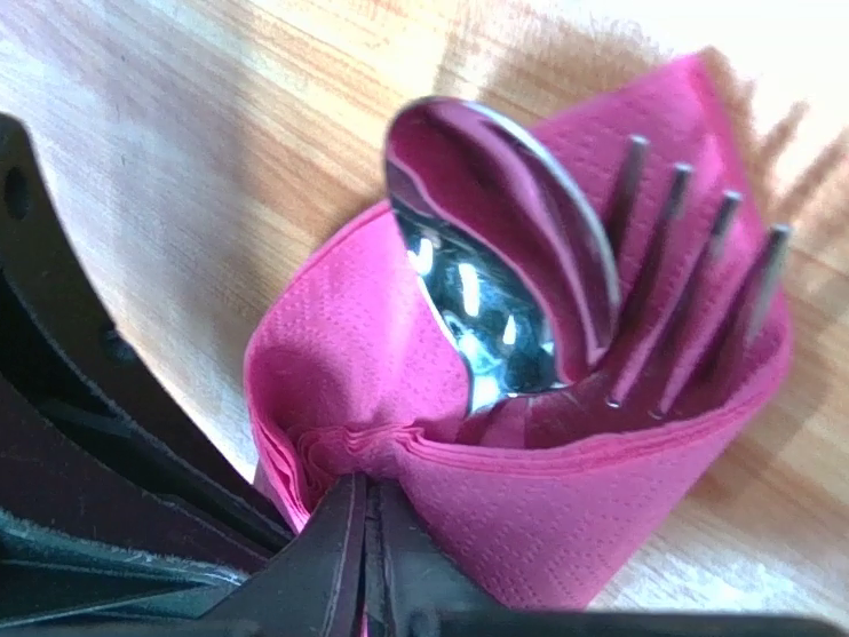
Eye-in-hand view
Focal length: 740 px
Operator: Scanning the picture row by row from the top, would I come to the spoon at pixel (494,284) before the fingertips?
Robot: yes
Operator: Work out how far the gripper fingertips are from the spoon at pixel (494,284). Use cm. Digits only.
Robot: 6.5
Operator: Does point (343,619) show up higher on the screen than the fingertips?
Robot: no
